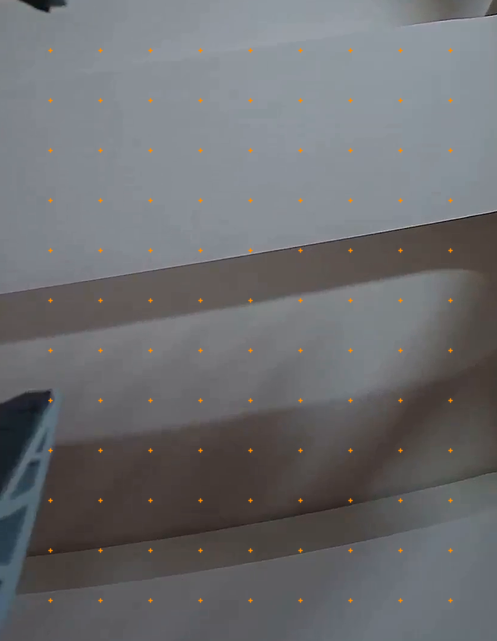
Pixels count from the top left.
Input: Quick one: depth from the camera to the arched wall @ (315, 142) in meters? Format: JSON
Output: {"estimate_m": 1.38}
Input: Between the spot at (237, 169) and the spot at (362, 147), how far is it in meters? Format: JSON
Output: {"estimate_m": 0.31}
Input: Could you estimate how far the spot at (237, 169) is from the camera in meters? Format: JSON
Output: {"estimate_m": 1.37}
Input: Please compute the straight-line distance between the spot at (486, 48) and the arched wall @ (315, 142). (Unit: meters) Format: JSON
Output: {"estimate_m": 0.51}
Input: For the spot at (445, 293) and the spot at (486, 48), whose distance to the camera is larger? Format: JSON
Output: {"estimate": "spot at (445, 293)"}
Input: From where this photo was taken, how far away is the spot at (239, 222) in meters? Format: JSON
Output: {"estimate_m": 1.40}
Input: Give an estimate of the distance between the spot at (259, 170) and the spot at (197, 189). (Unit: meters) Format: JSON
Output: {"estimate_m": 0.16}
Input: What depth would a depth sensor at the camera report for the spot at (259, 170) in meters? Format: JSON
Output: {"estimate_m": 1.38}
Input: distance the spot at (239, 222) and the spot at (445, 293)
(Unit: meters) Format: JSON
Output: {"estimate_m": 0.67}
